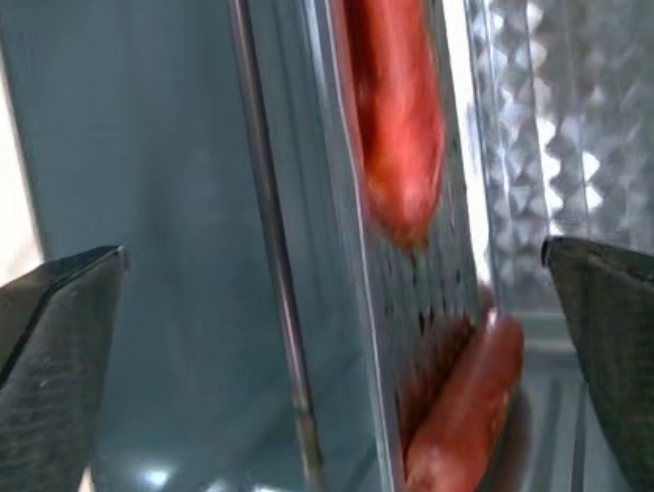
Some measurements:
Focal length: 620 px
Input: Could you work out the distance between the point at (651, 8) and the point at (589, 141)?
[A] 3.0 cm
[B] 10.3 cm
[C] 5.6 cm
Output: [C]
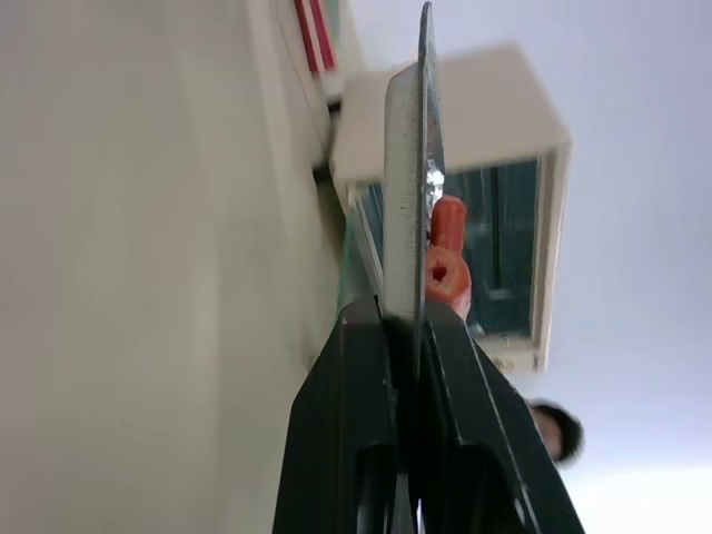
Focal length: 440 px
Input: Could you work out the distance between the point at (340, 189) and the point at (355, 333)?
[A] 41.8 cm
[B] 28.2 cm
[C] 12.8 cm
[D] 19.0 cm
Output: [B]
